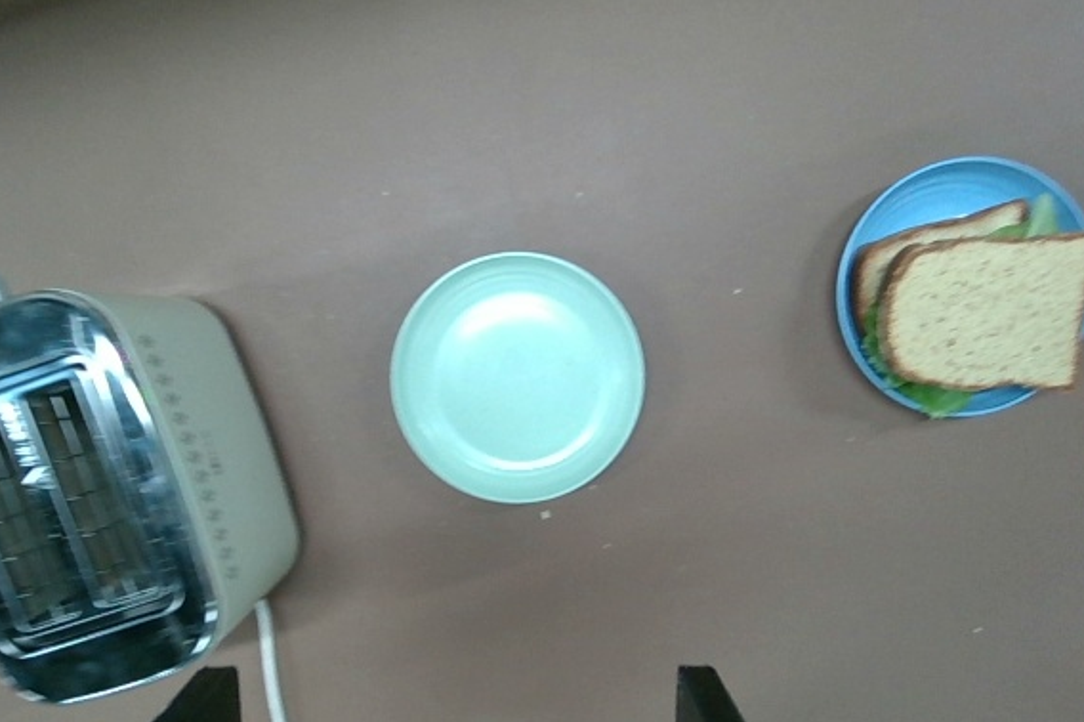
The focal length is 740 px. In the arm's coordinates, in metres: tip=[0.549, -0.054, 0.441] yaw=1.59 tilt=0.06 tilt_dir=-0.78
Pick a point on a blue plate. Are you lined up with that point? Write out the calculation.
Blue plate: pixel (516, 356)
Going straight down, the gripper lands at: (521, 406)
Gap right in the picture ~ -0.003 m
Gap up in the picture ~ 0.040 m
Picture right, in the arm's axes = (cos(yaw), sin(yaw)) = (cos(1.59), sin(1.59)) = (-0.019, 1.000)
Picture up, in the arm's axes = (-sin(yaw), cos(yaw)) = (-1.000, -0.019)
Move = gap right * picture right + gap up * picture up = -0.003 * (-0.019, 1.000) + 0.040 * (-1.000, -0.019) = (-0.040, -0.004) m
New position = tip + move = (0.549, -0.054) + (-0.040, -0.004) = (0.509, -0.058) m
Distance to move = sqrt((-0.040)**2 + (-0.004)**2) = 0.040 m
Lined up (within 0.02 m)? 0.040 >= 0.02, so no
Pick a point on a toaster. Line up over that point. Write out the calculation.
Toaster: pixel (88, 459)
Going straight down, the gripper lands at: (521, 406)
Gap right in the picture ~ -0.264 m
Gap up in the picture ~ -0.008 m
Picture right, in the arm's axes = (cos(yaw), sin(yaw)) = (cos(1.59), sin(1.59)) = (-0.019, 1.000)
Picture up, in the arm's axes = (-sin(yaw), cos(yaw)) = (-1.000, -0.019)
Move = gap right * picture right + gap up * picture up = -0.264 * (-0.019, 1.000) + (-0.008) * (-1.000, -0.019) = (0.013, -0.264) m
New position = tip + move = (0.549, -0.054) + (0.013, -0.264) = (0.562, -0.318) m
Distance to move = sqrt(0.013**2 + (-0.264)**2) = 0.264 m
Lined up to begin with (within 0.02 m)? 0.264 >= 0.02, so no
